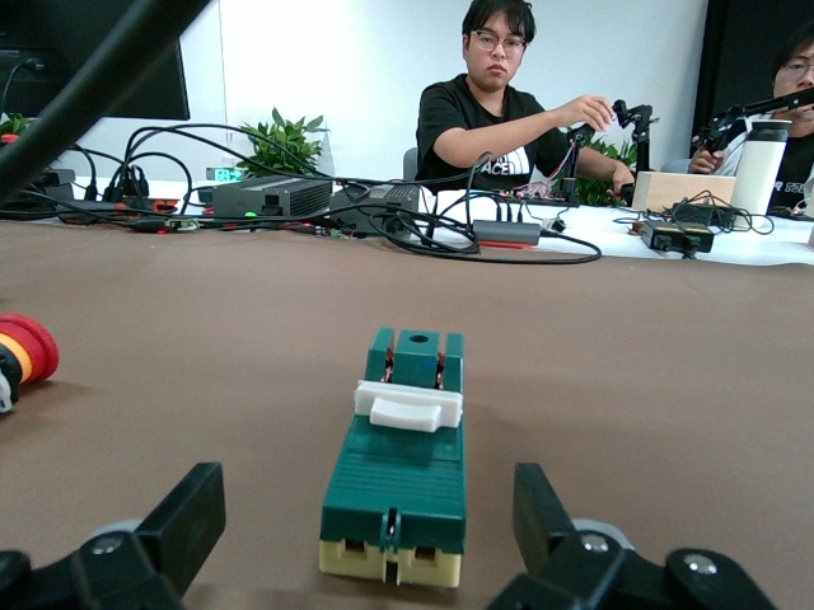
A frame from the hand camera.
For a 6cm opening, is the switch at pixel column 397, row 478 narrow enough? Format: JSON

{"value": true}

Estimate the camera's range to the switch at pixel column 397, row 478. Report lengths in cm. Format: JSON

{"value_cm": 15.7}

